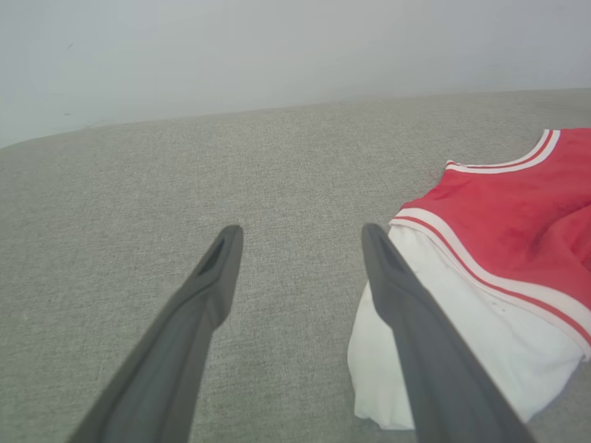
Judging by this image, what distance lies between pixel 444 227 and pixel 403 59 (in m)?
0.47

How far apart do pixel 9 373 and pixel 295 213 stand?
19.5cm

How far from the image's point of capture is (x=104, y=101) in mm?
525

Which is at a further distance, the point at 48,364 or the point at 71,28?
the point at 71,28

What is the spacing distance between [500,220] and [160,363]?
215 millimetres

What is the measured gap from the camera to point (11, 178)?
30.0 cm

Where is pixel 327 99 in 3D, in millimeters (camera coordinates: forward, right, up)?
(564, 61, 235)

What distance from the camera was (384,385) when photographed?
0.14 m

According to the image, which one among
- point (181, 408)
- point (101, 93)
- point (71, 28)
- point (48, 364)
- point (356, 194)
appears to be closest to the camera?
point (181, 408)

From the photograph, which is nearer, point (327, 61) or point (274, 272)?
point (274, 272)

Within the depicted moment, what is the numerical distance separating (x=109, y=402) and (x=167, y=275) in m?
0.15

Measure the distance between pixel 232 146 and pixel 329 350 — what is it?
0.22 meters

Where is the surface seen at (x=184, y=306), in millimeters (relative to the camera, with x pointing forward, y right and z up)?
(75, -27, -20)

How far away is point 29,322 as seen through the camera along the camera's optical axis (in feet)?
0.61

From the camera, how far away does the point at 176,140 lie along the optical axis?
32.8 centimetres

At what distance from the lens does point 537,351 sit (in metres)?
0.14

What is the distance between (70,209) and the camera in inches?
10.00

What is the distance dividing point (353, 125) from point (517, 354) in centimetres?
26.3

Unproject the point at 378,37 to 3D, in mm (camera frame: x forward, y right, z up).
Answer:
(498, 144, 319)

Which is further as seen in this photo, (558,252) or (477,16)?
(477,16)

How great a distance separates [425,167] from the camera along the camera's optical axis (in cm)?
26.4

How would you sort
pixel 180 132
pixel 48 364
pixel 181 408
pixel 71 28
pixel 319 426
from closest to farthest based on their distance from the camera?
pixel 181 408, pixel 319 426, pixel 48 364, pixel 180 132, pixel 71 28

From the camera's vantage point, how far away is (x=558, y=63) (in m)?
0.56
